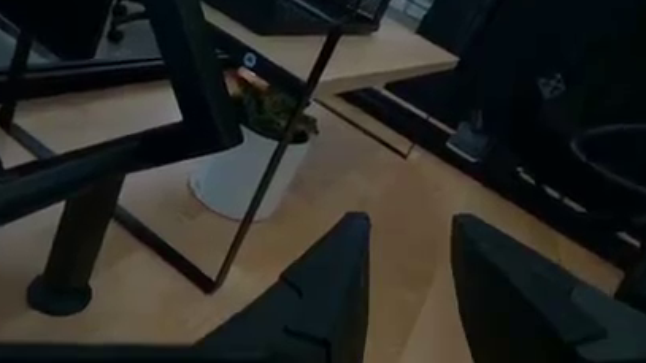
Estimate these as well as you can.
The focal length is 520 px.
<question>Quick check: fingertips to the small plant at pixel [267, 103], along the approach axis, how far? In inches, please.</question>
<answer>Around 9.5 inches</answer>
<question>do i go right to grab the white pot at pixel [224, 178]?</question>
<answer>No</answer>
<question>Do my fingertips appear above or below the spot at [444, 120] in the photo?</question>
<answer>Below</answer>
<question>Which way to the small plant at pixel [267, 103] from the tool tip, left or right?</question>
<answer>Left</answer>
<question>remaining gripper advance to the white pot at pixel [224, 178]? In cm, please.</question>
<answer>Around 25.1 centimeters</answer>
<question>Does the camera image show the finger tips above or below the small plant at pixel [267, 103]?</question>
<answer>Below</answer>
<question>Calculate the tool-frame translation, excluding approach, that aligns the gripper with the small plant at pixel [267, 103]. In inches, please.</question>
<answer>2.9 inches to the left, 1.5 inches down</answer>
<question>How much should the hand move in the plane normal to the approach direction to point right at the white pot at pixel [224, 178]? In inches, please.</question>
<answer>4.4 inches to the left, 3.8 inches down</answer>
